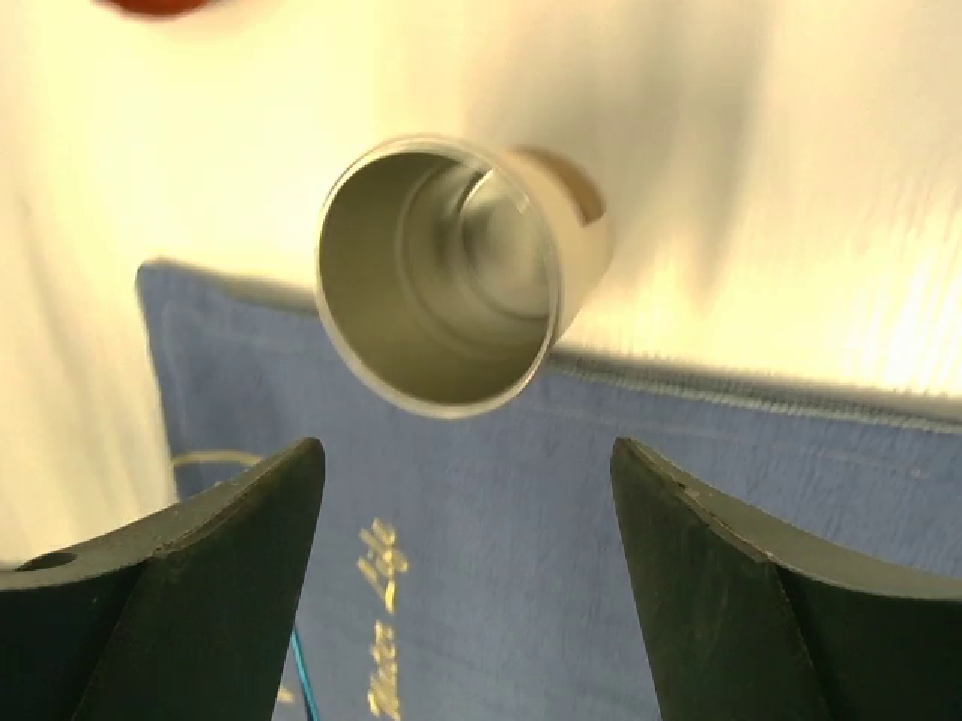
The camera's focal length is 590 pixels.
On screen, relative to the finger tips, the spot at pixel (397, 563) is lower.
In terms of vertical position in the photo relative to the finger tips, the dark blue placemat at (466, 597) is further down.
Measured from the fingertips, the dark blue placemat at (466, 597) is 19 cm away.
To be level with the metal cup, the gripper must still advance 11 cm.
